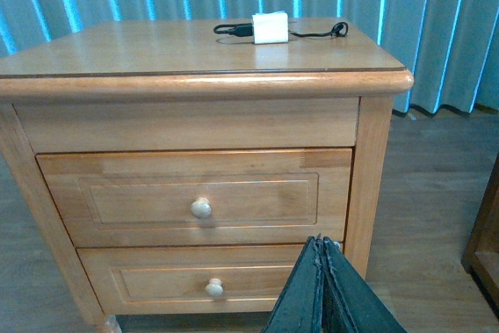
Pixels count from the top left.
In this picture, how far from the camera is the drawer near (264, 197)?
43.7 cm

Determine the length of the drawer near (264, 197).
36.8 cm

